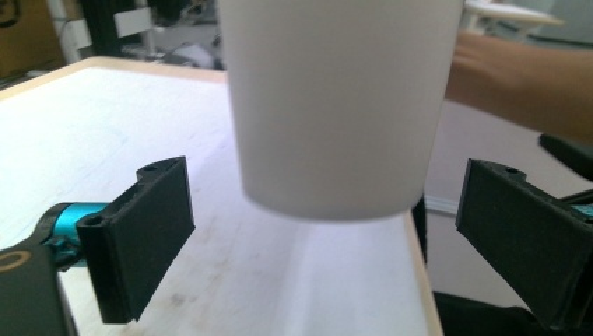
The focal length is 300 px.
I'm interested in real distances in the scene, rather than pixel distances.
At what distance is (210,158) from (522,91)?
0.965 feet

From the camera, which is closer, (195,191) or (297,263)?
(297,263)

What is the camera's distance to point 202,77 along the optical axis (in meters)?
0.570

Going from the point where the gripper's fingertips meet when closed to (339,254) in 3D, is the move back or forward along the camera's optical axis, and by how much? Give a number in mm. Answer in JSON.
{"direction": "forward", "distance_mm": 128}

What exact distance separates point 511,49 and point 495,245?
235 millimetres

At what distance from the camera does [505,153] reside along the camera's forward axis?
170.7 cm

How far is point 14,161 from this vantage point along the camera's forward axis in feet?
0.968

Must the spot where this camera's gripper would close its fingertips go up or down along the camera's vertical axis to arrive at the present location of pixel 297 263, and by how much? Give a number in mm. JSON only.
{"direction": "down", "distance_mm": 65}

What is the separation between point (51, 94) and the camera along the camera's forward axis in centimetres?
42.2

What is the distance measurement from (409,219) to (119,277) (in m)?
0.261

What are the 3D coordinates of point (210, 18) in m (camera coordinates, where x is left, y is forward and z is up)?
(1.119, 3.921, 1.935)

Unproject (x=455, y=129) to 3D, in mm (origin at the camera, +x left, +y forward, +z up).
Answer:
(-1001, 1909, 243)

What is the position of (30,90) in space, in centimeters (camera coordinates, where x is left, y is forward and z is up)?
(37.7, 42.6, 11.0)

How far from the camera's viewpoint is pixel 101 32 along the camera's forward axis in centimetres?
114.6

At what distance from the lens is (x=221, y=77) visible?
0.565m

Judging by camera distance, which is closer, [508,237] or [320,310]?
[508,237]

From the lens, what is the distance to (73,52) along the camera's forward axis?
1819 mm

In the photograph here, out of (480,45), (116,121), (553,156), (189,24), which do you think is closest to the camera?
(480,45)

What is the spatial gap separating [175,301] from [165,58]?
2.083 metres

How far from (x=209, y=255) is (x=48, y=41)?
100.77 inches

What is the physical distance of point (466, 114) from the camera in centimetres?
212.8

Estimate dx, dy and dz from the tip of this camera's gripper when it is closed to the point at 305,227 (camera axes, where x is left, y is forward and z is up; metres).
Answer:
(0.002, 0.148, -0.044)

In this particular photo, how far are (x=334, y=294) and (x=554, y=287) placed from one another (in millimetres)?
164

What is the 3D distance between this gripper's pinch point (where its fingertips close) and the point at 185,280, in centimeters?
14.6

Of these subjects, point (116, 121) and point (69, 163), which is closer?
point (69, 163)

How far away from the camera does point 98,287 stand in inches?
2.57

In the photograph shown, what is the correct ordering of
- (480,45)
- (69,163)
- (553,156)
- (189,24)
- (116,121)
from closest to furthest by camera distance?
(480,45)
(69,163)
(553,156)
(116,121)
(189,24)
